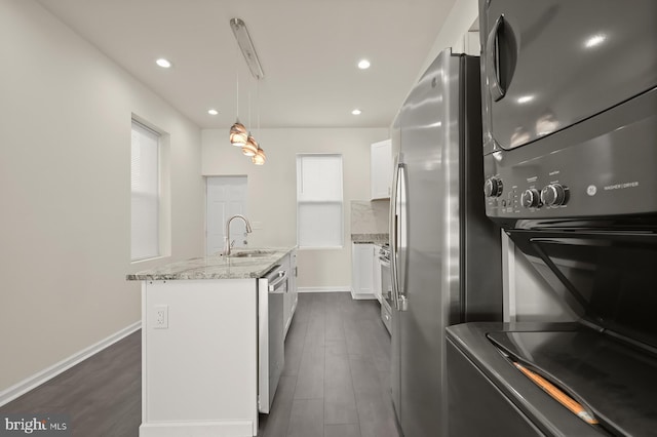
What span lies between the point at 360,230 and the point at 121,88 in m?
3.93

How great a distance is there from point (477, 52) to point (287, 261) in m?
2.51

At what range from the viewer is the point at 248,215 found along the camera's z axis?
5539 mm

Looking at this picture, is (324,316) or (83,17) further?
(324,316)

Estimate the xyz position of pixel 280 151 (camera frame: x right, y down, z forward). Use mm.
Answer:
(-877, -1235, 5473)

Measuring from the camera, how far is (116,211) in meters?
3.25

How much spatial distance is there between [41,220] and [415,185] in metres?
2.90

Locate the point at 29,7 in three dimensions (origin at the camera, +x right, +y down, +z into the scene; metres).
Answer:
(-2.34, -1.65, 2.33)

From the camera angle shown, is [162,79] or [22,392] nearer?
[22,392]

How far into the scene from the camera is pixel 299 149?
548cm

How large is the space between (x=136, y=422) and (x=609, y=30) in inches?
102

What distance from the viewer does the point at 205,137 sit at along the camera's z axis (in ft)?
18.3

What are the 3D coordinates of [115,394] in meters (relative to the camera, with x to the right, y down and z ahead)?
(-1.51, 1.25, 2.11)

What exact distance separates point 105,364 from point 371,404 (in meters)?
2.32

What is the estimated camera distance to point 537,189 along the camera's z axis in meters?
0.67

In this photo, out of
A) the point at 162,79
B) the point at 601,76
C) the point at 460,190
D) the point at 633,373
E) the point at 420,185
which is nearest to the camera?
the point at 601,76

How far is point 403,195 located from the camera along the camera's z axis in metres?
1.49

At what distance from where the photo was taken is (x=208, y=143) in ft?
18.3

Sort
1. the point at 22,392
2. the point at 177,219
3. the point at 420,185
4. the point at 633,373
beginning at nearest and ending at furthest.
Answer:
the point at 633,373, the point at 420,185, the point at 22,392, the point at 177,219

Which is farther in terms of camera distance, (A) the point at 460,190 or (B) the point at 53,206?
(B) the point at 53,206

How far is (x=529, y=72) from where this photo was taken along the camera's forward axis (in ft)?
2.26

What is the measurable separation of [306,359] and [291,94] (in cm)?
330

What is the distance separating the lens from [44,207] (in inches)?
95.4
